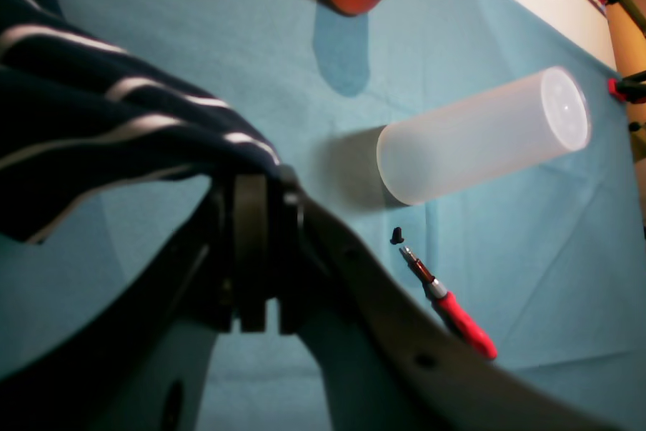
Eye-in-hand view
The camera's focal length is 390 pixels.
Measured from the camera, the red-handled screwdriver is 0.37 m away.
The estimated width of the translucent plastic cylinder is 0.06 m.
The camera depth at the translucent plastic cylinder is 0.28 m.
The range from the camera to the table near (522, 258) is 0.47 m.
